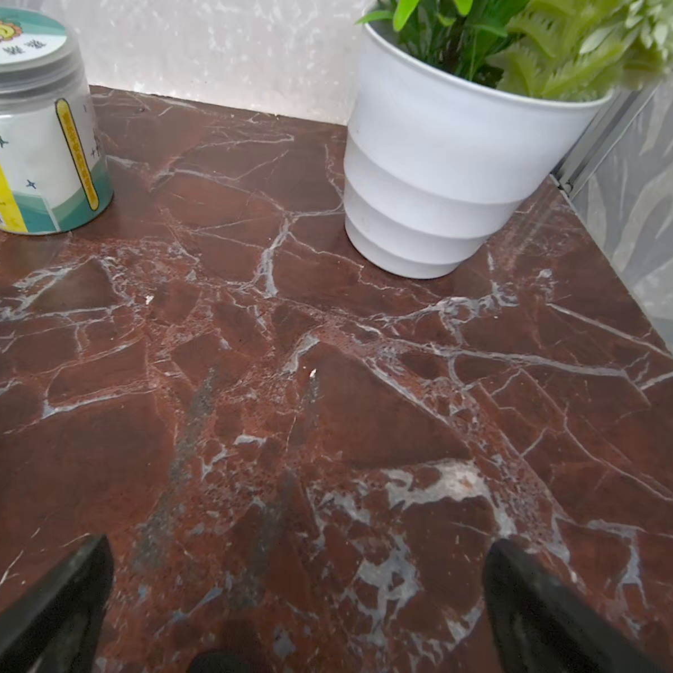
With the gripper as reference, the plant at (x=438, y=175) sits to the right.
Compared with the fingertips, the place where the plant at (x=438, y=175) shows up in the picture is higher.
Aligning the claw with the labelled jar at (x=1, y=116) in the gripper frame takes 14.4 cm left and 9.6 cm up.
